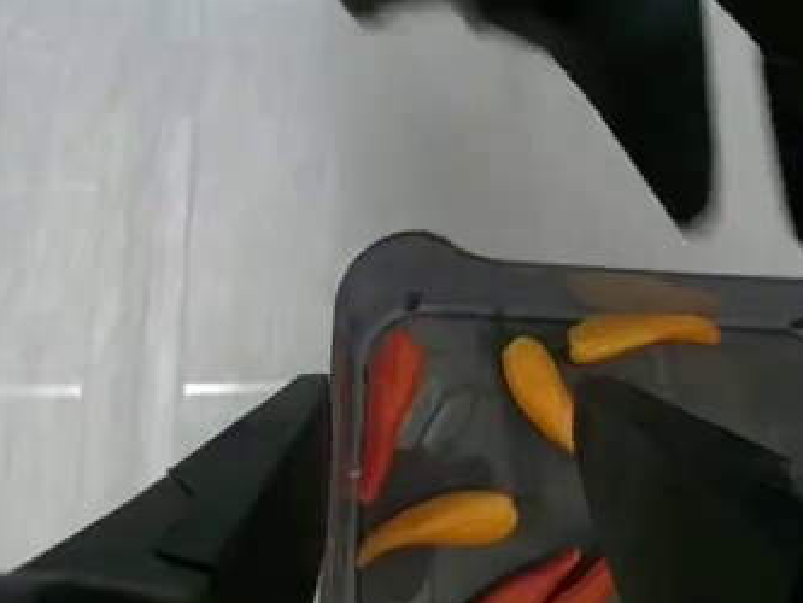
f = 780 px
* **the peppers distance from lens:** 26.1 centimetres
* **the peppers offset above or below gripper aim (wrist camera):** 10.7 centimetres down
